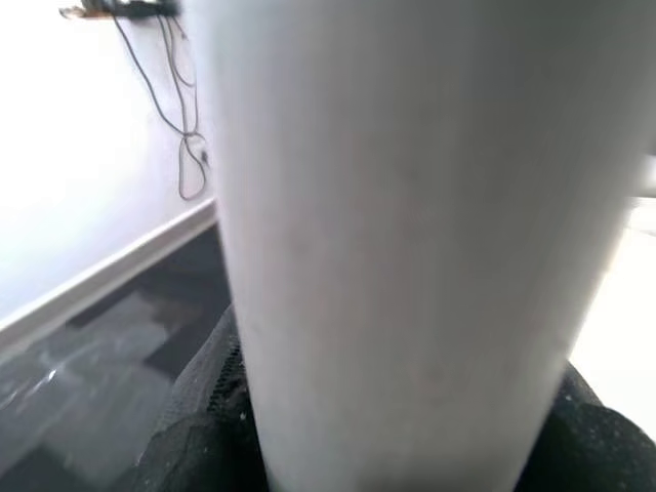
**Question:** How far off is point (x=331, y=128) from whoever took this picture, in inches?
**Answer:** 1.6 in or so.

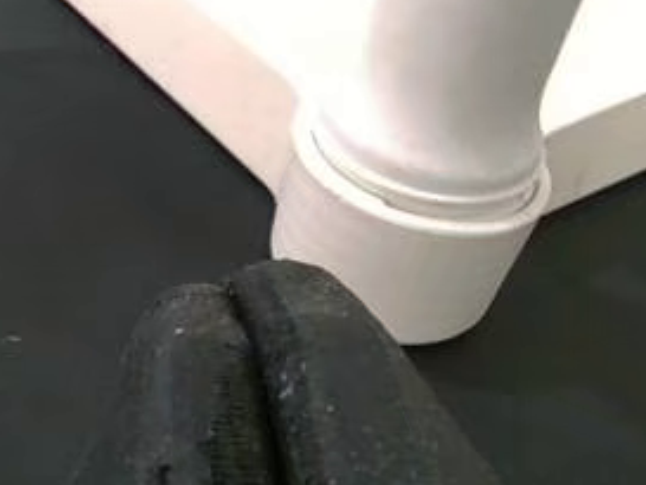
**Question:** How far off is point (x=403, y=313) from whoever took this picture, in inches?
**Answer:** 8.1 in or so.

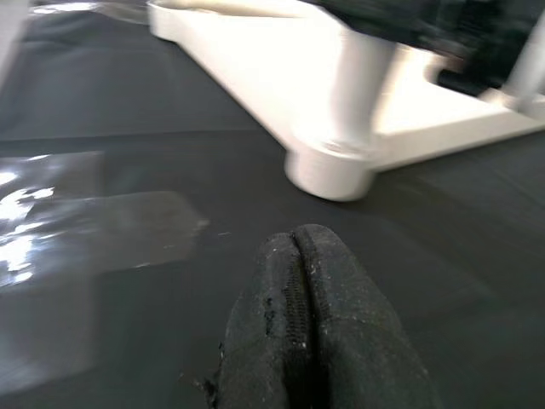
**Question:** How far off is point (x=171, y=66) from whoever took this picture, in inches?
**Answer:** 14.0 in or so.

